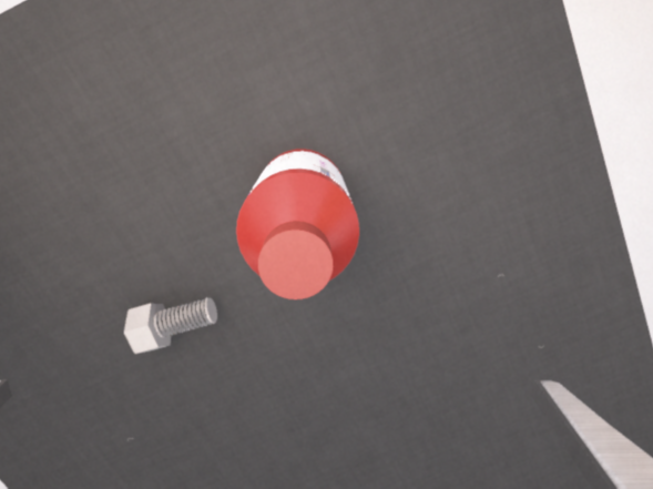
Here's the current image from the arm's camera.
[request] Align with the bolt at pixel (164,323): left or right? Reply in plain English.
[reply] Left for the bolt at pixel (164,323).
[request] Would the bolt at pixel (164,323) remain out ahead of the end effector after it moves 20 in forward? (yes/no)
[reply] no
[request] Where do I need to move, side to side and up and down, to be pointing at pixel (389,426)? Reply in plain English.
[reply] It needs 2.5 in right and 8.7 in down.
